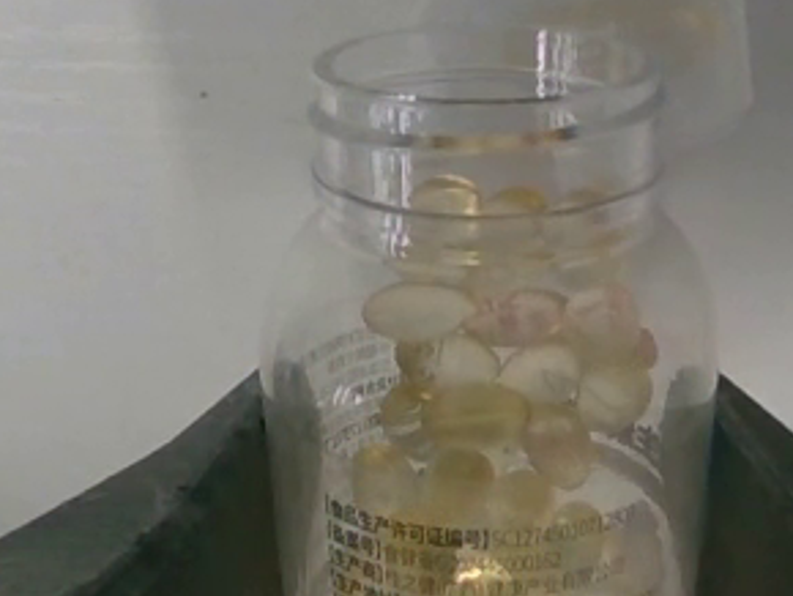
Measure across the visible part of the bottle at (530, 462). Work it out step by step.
True size ~ 4.8 cm
Opposite edges: (274, 462), (706, 462)
Size in pixels = 706 - 274 = 432 px
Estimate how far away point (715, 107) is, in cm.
16.8
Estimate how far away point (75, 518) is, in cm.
9.0
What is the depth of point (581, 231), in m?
0.11
